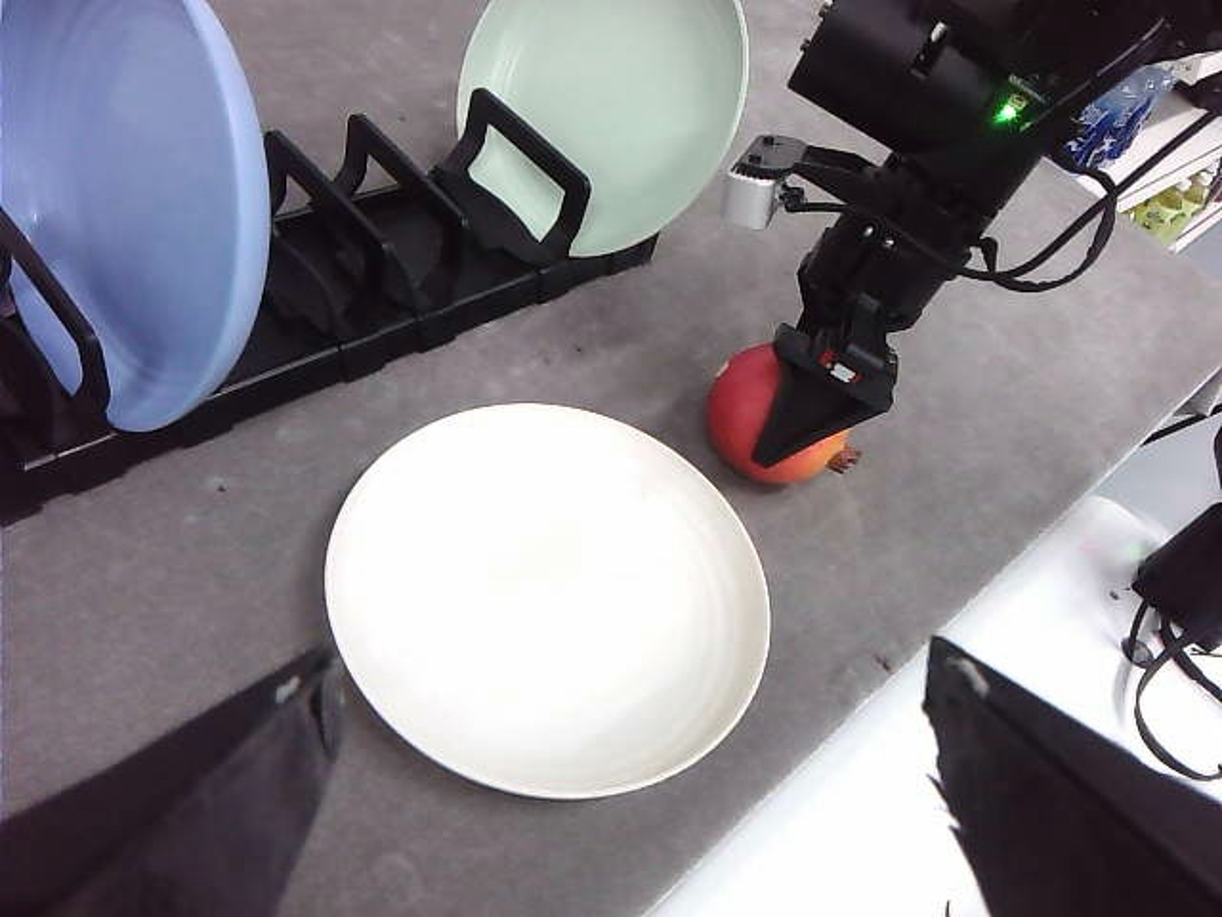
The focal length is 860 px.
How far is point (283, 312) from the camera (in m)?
0.471
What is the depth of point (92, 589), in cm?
36.2
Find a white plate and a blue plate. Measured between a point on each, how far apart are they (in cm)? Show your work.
White plate: pixel (548, 593), depth: about 41.6 cm
Blue plate: pixel (134, 142), depth: about 37.2 cm
Difference across the image: about 26.4 cm
Depth difference = 41.6 - 37.2 = 4.4 cm
Total distance = sqrt(difference across the image^2 + depth difference^2) = sqrt(26.4^2 + 4.4^2) = 26.8 cm
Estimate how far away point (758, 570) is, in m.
0.435
